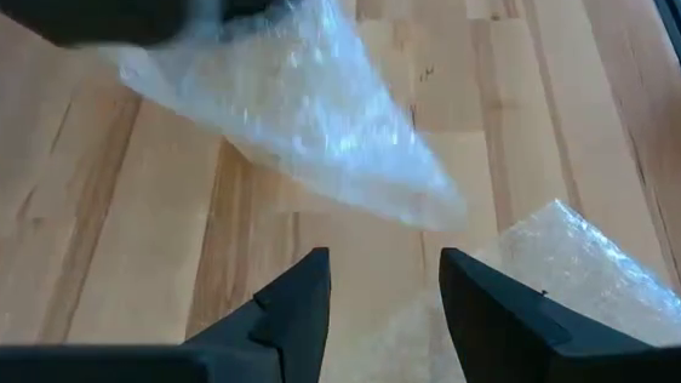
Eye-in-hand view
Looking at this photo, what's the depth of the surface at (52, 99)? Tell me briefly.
Roughly 310 millimetres.
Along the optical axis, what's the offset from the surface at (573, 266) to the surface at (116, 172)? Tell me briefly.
The surface at (116, 172) is farther by 58 millimetres.
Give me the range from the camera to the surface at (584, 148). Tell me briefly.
Approximately 247 millimetres.
